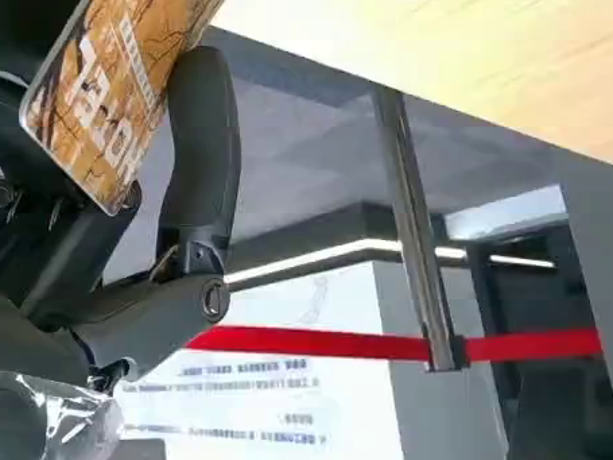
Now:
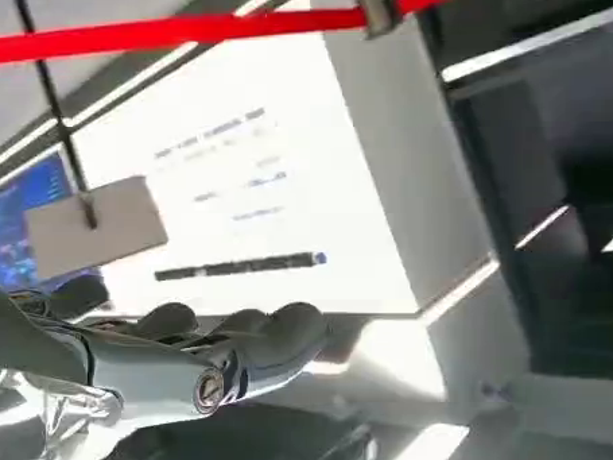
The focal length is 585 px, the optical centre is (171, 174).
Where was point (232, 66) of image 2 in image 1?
[280, 310]
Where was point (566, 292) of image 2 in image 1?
out of view
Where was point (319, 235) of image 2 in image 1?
out of view
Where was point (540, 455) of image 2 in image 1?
out of view
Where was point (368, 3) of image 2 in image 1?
[435, 338]
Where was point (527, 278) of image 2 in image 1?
out of view
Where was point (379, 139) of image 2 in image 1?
[422, 434]
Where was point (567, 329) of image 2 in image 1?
out of view
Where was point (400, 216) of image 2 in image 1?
out of view
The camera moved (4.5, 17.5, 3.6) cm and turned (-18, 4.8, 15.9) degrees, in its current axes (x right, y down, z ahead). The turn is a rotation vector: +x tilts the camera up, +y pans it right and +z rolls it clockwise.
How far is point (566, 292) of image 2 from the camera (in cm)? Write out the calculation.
Match in image 1: out of view, so can't triangulate
Estimated depth ≈ 400.5 cm
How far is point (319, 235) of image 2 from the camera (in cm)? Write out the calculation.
Match in image 1: out of view, so can't triangulate
Estimated depth ≈ 341.3 cm
